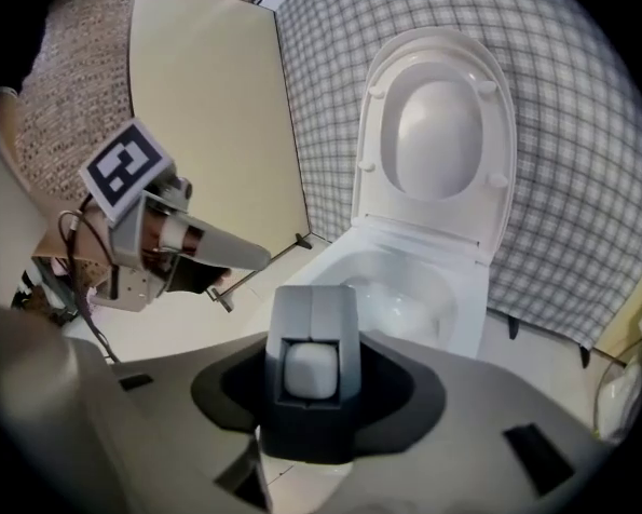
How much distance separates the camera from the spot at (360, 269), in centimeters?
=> ~42.4 cm
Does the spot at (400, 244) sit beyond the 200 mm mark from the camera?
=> yes
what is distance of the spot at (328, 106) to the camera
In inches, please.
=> ~24.7 in
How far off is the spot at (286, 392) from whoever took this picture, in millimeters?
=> ~67 mm
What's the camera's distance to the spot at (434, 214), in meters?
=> ~0.326 m
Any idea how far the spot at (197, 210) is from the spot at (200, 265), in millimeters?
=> ~751 mm
